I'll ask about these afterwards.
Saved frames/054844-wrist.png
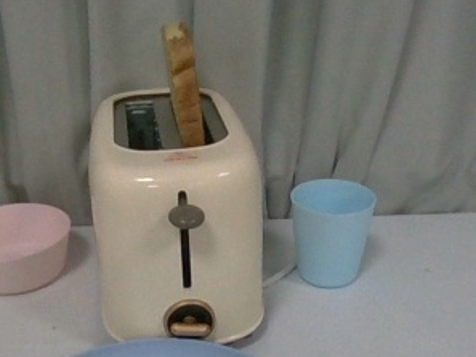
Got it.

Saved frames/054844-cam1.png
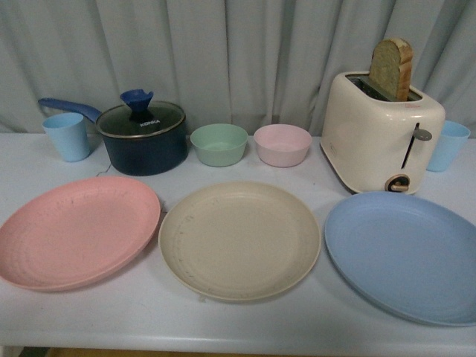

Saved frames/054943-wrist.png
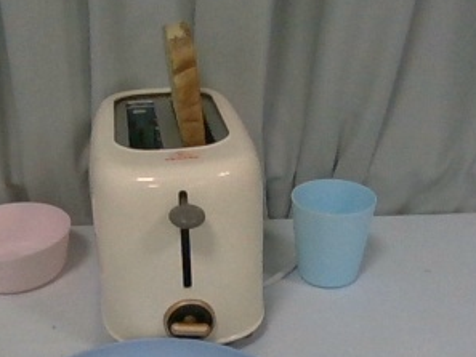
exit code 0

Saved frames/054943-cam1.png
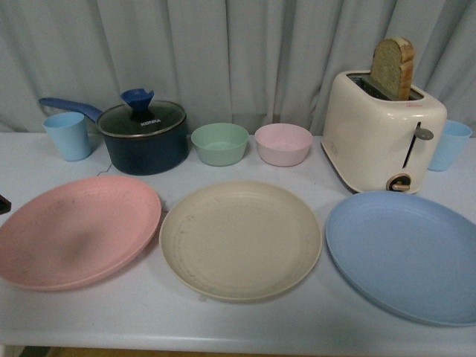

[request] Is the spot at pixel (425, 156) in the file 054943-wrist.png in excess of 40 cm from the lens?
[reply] yes
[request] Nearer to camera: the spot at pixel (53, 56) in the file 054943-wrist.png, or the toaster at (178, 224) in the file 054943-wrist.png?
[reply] The toaster at (178, 224) in the file 054943-wrist.png is the nearer one.
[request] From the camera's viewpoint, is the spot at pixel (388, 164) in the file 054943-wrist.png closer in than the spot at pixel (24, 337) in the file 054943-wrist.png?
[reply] no
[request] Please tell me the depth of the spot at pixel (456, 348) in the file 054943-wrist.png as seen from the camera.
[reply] It's about 52.5 cm away.
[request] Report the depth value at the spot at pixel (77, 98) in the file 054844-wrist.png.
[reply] Around 63.2 cm.
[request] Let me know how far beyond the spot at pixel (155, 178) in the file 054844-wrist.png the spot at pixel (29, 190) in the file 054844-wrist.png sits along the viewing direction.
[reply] 22.1 cm behind.
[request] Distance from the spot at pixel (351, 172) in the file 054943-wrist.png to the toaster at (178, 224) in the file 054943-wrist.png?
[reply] I'd say 30.6 cm.
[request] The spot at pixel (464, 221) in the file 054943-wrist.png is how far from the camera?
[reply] 72.5 cm or so.
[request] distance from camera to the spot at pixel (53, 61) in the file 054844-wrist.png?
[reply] Roughly 60.5 cm.
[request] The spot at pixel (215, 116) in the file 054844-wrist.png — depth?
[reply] Looks like 55.7 cm.
